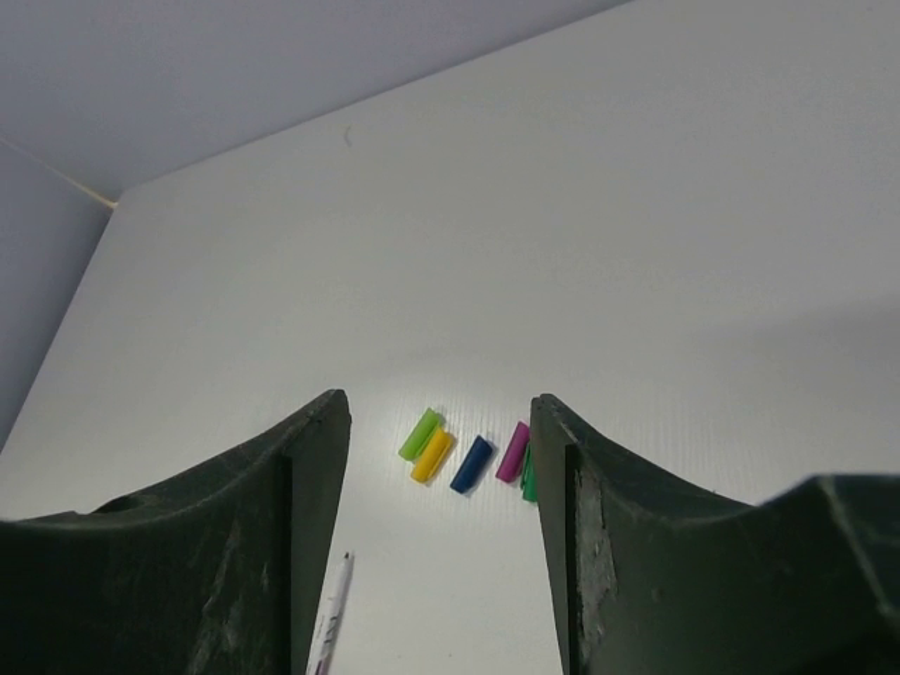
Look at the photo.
Q: how far is the thin white pen at pixel (329, 622) in front of gripper along the direction its pointing
A: 0.7 centimetres
Q: Find the left/right offset of the thin white pen at pixel (329, 622) relative to the tips of the gripper.
(A) left: 9.0 centimetres
(B) right: 9.0 centimetres
A: A
